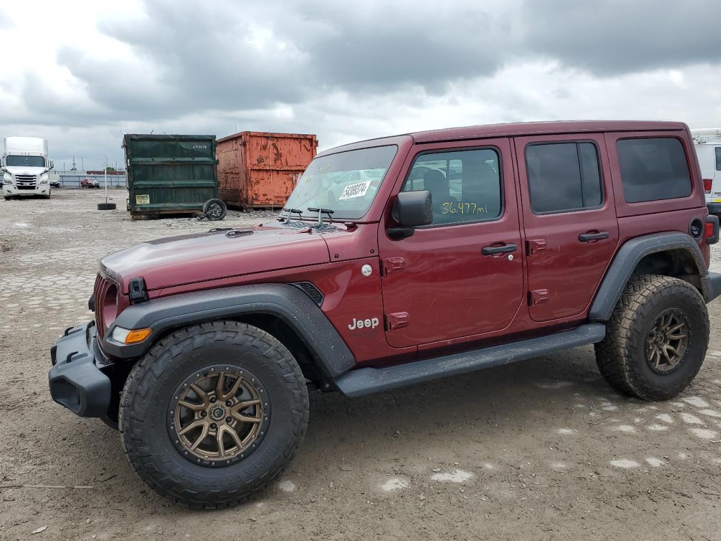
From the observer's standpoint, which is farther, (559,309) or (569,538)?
(559,309)

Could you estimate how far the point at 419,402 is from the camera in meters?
4.34

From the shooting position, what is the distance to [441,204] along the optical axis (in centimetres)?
364

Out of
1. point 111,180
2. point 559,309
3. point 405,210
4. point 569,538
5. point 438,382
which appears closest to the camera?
point 569,538

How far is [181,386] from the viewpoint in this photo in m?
2.93

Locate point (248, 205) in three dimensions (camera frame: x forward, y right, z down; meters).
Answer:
(17.87, -3.33, -1.92)

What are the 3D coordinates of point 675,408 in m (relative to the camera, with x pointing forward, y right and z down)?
(4.11, 2.19, 0.96)

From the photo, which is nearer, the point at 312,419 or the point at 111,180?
the point at 312,419

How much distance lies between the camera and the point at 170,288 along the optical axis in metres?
3.02

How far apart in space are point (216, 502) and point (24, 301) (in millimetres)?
5869

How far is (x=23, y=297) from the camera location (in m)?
7.83

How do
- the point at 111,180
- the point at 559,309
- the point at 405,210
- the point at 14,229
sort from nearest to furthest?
the point at 405,210, the point at 559,309, the point at 14,229, the point at 111,180

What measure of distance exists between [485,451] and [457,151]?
183 centimetres

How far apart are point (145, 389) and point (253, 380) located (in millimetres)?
511

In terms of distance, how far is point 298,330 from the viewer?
315 cm

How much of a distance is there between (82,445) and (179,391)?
1281mm

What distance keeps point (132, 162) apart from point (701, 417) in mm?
15484

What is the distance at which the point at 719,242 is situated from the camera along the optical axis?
12.6 metres

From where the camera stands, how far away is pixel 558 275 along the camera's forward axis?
3.89 meters

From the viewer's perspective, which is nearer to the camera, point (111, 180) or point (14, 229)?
point (14, 229)

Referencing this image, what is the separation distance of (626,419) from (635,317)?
69 centimetres

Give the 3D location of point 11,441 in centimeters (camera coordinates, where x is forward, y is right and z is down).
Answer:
(381, -220, 108)

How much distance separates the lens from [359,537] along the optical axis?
108 inches
